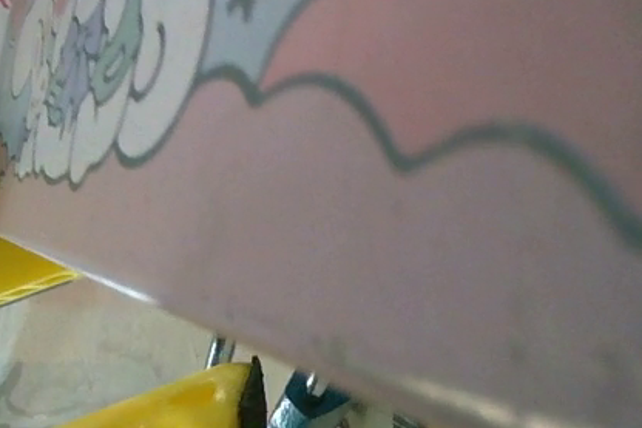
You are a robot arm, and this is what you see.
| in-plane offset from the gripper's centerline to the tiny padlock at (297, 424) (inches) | left 0.2, down 1.1 |
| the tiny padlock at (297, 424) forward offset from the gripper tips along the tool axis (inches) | 0.7 |
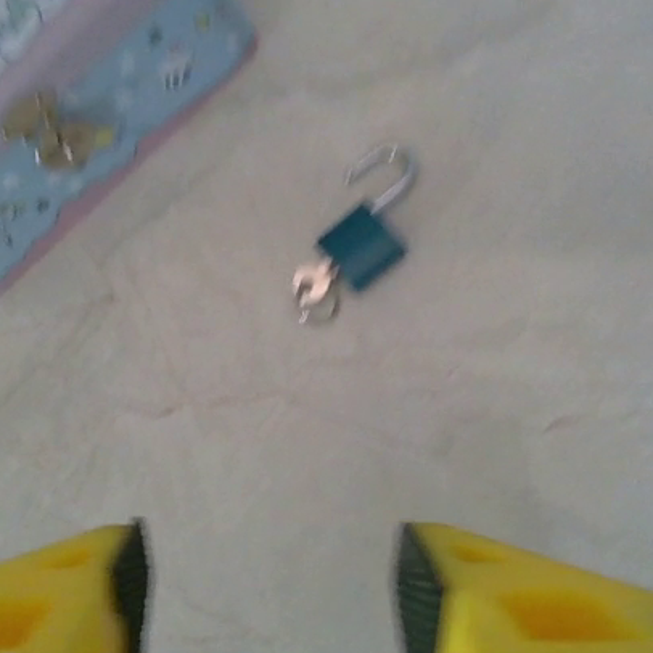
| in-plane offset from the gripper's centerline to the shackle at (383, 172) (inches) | right 1.7, up 0.7 |
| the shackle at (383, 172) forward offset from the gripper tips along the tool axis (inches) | 6.6 |
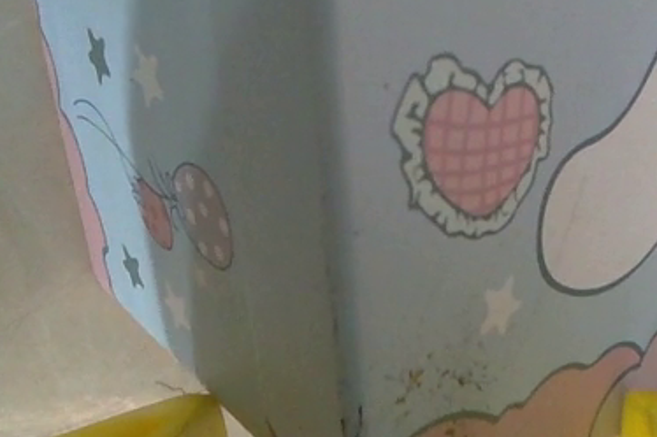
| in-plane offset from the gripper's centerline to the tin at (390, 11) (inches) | left 0.1, up 2.4 |
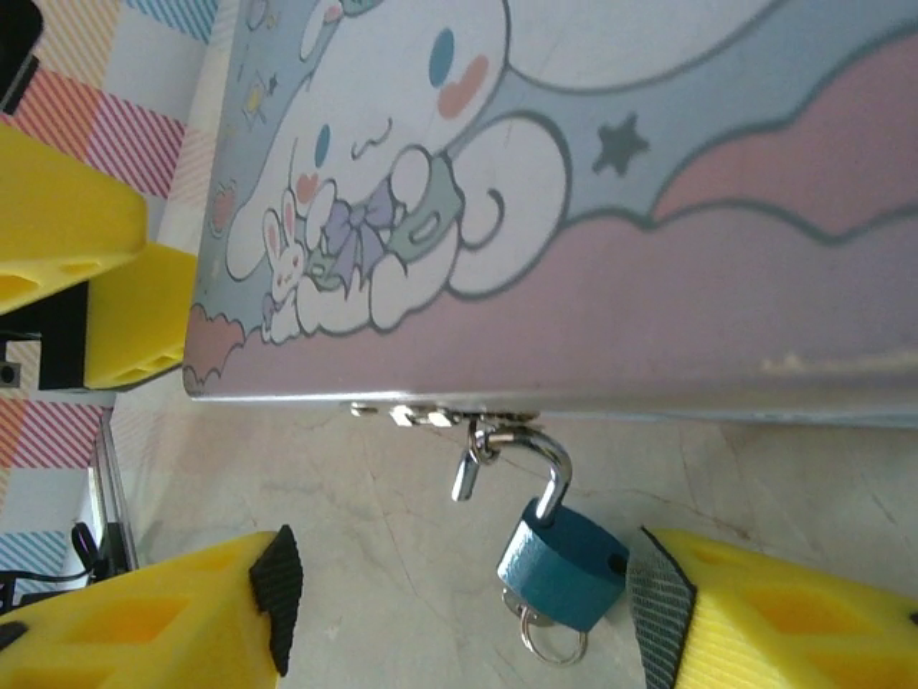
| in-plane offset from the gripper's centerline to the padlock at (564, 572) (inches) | right 0.8, down 0.8 |
